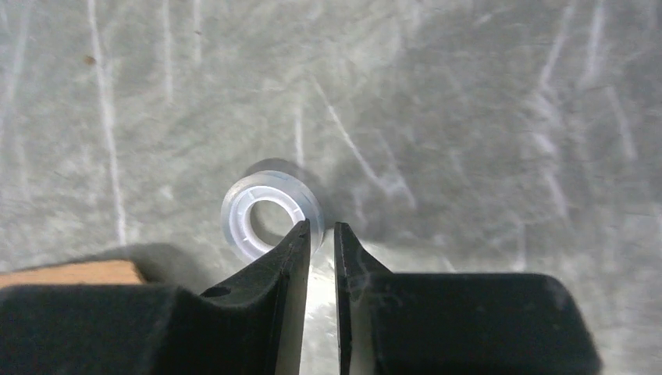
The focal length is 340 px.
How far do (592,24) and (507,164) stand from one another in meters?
0.05

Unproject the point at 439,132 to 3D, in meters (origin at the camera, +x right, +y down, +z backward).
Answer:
(0.040, -0.021, -0.131)

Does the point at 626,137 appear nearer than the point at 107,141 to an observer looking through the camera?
Yes

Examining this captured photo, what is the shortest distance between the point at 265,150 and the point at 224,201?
0.04 metres

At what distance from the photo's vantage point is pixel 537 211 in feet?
0.42

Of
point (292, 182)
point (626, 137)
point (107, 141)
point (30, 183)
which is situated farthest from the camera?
point (30, 183)

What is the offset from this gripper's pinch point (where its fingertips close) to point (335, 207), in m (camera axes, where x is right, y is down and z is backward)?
(0.005, -0.009, -0.004)

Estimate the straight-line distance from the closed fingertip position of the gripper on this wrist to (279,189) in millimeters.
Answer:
28

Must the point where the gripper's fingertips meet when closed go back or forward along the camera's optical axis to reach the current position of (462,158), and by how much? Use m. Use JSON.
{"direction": "back", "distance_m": 0.018}

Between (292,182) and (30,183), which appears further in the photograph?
(30,183)

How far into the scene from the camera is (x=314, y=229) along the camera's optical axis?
15.6 centimetres

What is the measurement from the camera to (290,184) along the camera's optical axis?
156mm

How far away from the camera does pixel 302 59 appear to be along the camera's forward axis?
0.14 m

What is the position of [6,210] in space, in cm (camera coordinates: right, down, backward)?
(-22.4, 1.7, -22.7)

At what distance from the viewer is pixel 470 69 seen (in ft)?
0.40

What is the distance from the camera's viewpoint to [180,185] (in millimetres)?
176

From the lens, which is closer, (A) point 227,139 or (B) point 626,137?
(B) point 626,137

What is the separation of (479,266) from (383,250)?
0.04 metres

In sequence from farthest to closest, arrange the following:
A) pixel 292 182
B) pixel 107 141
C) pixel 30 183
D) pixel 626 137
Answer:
1. pixel 30 183
2. pixel 107 141
3. pixel 292 182
4. pixel 626 137

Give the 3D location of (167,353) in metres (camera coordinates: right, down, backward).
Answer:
(-0.016, 0.016, -0.031)

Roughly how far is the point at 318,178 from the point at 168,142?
0.08 meters

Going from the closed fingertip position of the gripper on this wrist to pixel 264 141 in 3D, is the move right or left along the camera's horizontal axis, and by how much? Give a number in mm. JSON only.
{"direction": "left", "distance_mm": 28}

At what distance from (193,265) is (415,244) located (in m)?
0.12

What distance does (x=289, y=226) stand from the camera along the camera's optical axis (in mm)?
162

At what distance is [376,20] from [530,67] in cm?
5.7

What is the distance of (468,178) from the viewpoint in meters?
0.13

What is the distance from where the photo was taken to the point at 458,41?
0.397ft
